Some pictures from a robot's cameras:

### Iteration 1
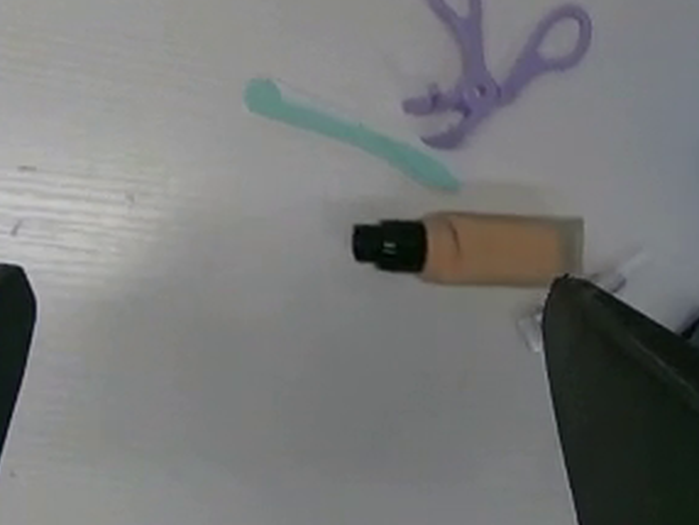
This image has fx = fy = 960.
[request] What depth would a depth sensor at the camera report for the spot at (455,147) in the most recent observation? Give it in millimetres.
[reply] roughly 439 millimetres

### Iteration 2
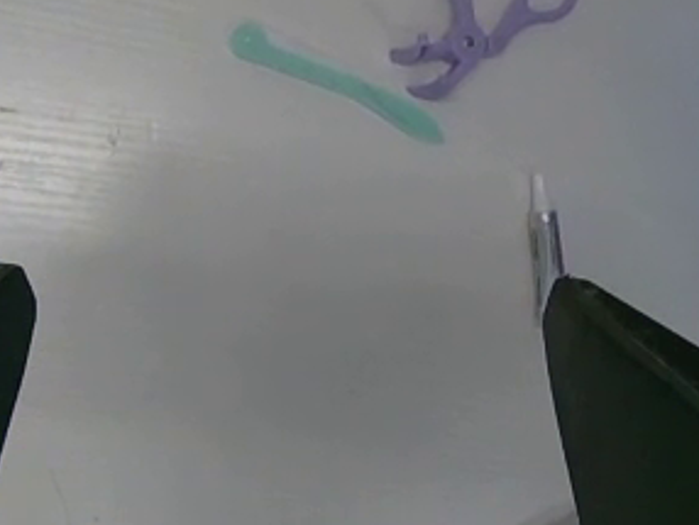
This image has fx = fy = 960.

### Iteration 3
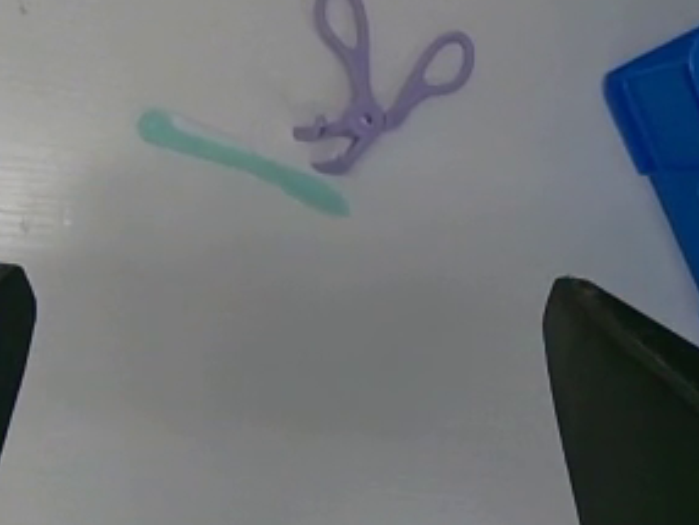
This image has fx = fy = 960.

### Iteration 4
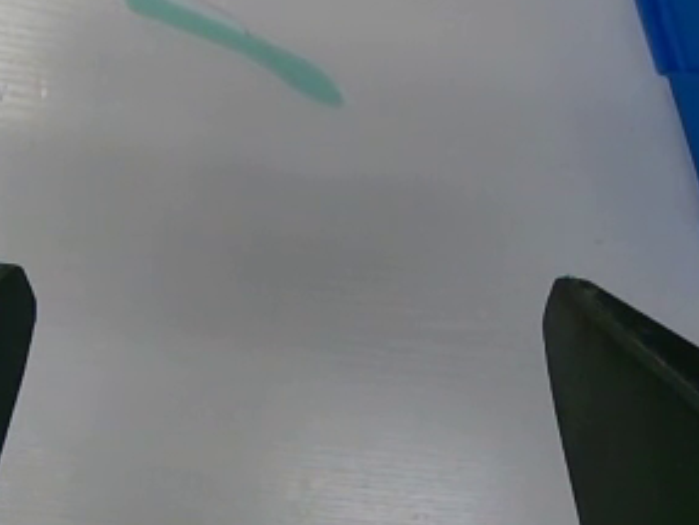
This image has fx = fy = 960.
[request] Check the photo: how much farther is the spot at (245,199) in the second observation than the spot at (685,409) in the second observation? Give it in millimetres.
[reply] roughly 319 millimetres
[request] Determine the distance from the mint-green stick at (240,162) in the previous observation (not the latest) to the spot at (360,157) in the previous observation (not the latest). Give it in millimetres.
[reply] roughly 58 millimetres
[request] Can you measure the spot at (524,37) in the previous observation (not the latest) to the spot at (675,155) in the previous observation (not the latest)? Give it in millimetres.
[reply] roughly 93 millimetres
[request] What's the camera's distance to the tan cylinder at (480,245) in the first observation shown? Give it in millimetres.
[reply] roughly 410 millimetres
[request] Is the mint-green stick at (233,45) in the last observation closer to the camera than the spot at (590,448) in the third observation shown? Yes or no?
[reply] no
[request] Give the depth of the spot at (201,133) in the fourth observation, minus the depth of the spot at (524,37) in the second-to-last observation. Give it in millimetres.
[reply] -66 millimetres
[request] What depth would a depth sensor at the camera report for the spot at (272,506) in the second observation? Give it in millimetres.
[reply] roughly 430 millimetres
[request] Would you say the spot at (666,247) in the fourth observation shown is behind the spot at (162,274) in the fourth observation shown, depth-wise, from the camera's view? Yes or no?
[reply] yes
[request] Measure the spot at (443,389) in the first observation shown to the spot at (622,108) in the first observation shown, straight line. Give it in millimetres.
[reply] roughly 157 millimetres
